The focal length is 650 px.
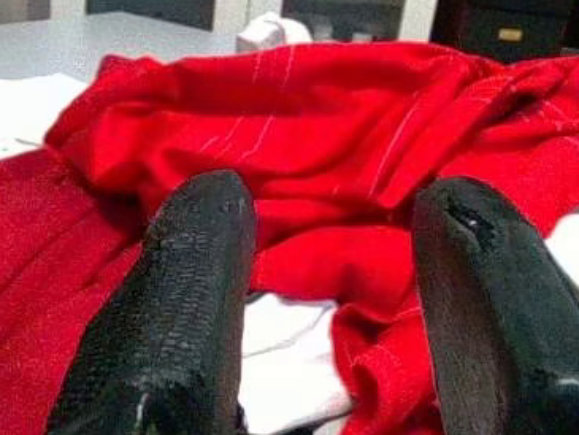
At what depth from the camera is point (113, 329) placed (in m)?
0.07

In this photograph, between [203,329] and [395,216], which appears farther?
[395,216]

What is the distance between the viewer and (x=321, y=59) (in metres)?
0.32

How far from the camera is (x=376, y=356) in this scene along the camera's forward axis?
233mm

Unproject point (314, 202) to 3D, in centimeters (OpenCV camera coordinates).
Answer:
(1.1, -0.7, 28.7)

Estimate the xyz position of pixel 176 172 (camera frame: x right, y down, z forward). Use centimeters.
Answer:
(-4.8, -1.9, 27.6)

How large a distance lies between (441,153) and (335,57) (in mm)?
71

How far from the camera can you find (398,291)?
0.26 m

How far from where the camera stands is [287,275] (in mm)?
274

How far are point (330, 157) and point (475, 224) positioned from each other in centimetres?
22.4

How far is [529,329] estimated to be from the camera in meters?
0.07

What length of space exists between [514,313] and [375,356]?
17.1 centimetres

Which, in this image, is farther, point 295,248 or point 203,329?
point 295,248

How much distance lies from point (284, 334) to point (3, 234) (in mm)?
141

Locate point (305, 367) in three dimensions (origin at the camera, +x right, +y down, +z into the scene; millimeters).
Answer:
(6, 57, 251)

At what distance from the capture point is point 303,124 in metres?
0.32

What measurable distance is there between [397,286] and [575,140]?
0.416 ft

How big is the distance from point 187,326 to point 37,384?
0.20 metres

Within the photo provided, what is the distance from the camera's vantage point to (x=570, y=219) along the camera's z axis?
0.29m

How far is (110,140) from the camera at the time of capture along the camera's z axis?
30.6 cm

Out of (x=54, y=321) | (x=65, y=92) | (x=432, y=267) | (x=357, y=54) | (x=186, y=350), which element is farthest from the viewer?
(x=65, y=92)

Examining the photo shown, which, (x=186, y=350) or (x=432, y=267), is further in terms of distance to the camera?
(x=432, y=267)

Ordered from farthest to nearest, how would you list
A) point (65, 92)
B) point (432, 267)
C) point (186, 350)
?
point (65, 92) > point (432, 267) > point (186, 350)
